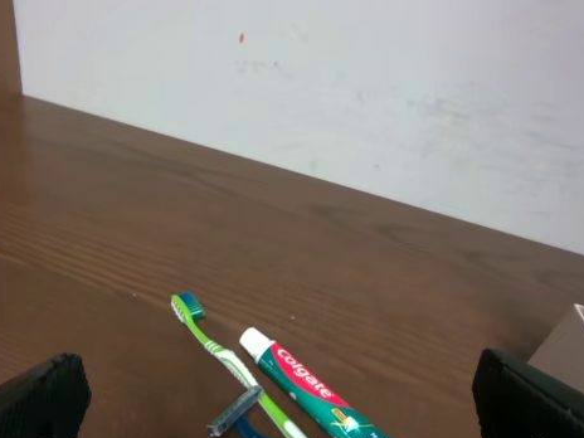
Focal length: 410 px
(1) The toothpaste tube near (311, 394) — how much sideways and how much up or down to line up?
Solution: right: 0.027 m; down: 0.148 m
(2) How far apart are the jaw tips and the green toothbrush?
Solution: 0.243 m
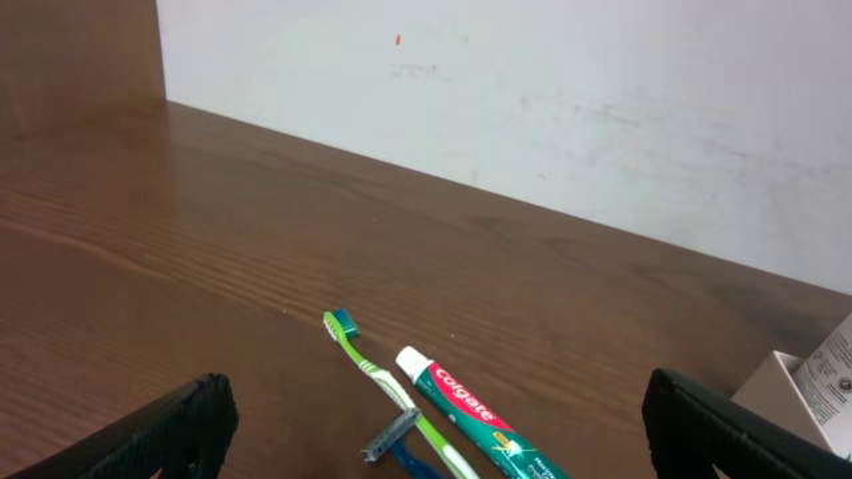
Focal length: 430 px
(3) How far apart are the jaw tips and the toothpaste tube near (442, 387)?
Solution: 0.199 m
